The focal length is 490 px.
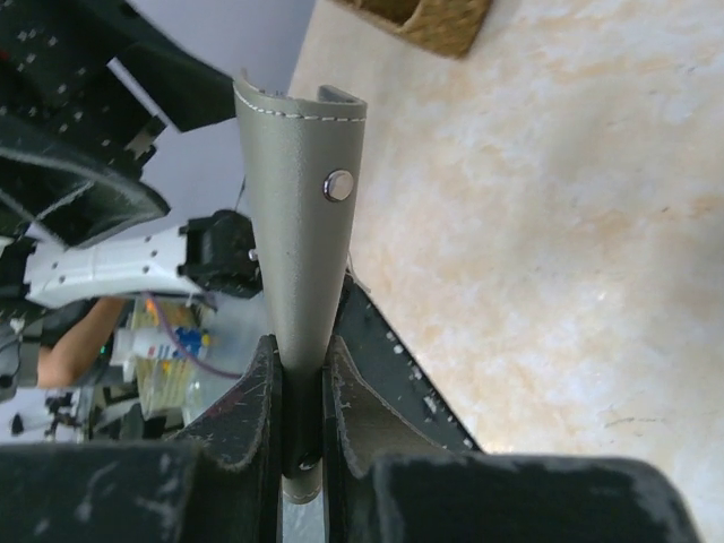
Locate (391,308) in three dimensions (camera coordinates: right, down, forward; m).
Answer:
(0.027, 0.035, 0.465)

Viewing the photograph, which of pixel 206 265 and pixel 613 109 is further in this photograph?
pixel 206 265

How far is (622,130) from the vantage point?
29.7 cm

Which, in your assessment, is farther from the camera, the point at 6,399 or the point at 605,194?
the point at 6,399

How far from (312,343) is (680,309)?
23.1 centimetres

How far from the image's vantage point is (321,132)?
9.2cm

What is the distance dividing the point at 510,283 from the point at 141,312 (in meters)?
1.006

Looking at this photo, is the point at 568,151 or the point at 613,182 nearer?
the point at 613,182

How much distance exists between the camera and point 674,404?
26.1cm

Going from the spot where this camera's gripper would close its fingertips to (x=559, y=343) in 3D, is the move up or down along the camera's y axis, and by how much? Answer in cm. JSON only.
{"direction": "down", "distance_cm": 2.4}

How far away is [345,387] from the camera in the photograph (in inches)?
3.92

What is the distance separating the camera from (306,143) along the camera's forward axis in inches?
3.63

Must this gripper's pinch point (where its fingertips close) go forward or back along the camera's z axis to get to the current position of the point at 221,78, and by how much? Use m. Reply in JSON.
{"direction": "forward", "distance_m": 0.071}

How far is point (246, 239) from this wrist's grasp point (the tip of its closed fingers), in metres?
0.389

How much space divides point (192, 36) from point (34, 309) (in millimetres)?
429

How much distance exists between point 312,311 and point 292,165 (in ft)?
0.106

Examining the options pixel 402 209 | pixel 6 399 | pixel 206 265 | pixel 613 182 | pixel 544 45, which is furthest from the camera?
pixel 6 399

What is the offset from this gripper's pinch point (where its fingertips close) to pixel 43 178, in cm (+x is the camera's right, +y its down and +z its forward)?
(-13.1, -6.5, 6.6)

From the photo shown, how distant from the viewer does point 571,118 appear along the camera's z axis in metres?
0.326

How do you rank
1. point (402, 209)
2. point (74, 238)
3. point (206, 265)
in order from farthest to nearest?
1. point (206, 265)
2. point (402, 209)
3. point (74, 238)

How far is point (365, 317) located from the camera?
497 mm

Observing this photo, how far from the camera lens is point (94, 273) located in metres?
0.510

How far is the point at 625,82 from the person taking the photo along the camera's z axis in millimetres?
299

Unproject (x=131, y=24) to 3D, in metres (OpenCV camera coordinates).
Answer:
(-0.110, -0.118, 0.225)

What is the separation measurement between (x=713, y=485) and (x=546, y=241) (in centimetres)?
15.7

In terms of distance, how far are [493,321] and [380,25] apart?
265 millimetres

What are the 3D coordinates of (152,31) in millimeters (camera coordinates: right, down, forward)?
(-101, -115, 226)
